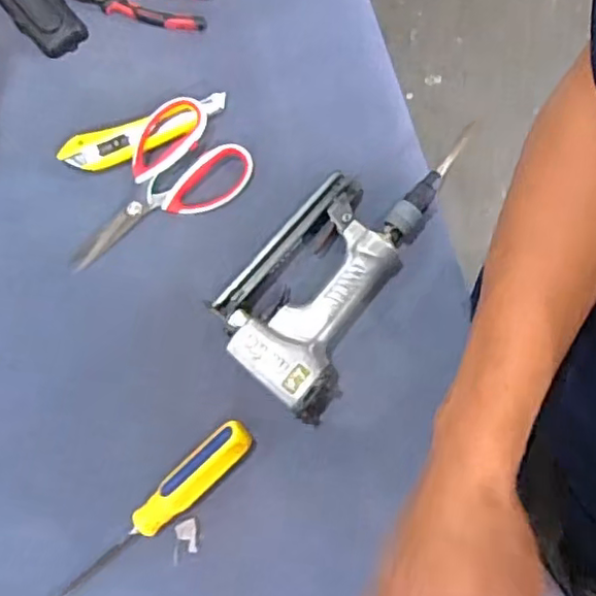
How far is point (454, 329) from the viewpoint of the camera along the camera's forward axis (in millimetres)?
606

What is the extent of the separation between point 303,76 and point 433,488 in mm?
459

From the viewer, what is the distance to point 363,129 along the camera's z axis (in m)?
0.643

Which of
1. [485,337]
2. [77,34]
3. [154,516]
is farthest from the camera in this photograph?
[77,34]

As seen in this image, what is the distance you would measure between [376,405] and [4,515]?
0.332 m

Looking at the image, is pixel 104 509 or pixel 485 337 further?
pixel 104 509

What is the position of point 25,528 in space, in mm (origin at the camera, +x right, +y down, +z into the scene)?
(-229, 191, 597)

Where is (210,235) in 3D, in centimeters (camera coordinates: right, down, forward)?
(-8.3, -6.2, 62.4)

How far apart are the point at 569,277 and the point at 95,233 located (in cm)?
44.7

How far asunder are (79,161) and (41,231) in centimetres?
7.6

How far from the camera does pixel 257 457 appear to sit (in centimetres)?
59.7

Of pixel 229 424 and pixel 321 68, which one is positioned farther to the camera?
pixel 321 68

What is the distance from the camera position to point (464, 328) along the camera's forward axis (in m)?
0.606

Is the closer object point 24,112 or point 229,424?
point 229,424

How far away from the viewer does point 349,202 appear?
1.987 feet

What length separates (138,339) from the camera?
0.616 metres

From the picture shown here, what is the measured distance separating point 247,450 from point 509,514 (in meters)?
0.309

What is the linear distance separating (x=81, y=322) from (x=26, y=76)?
263 millimetres

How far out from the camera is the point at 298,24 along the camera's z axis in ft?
2.150

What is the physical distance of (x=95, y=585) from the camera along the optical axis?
583mm

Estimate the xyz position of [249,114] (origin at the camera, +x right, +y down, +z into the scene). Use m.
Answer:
(-0.049, -0.187, 0.639)

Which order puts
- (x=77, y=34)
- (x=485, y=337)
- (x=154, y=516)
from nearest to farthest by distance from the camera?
(x=485, y=337) → (x=154, y=516) → (x=77, y=34)

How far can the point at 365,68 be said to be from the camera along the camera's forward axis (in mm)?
652
